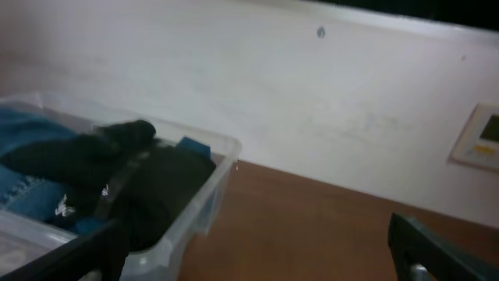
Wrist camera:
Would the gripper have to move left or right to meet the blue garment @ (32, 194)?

left

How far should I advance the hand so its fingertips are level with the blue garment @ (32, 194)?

about 13.6cm

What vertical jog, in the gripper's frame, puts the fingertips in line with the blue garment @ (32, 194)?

down 8.6cm

